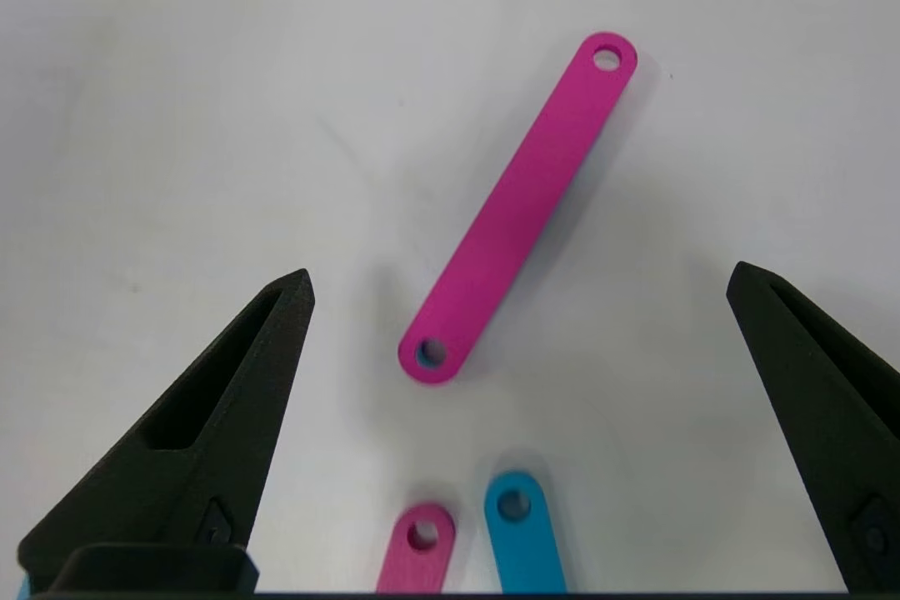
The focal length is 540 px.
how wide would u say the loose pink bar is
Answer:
2.0 cm
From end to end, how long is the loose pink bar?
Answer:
13.1 cm
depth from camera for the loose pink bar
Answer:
17.0 cm
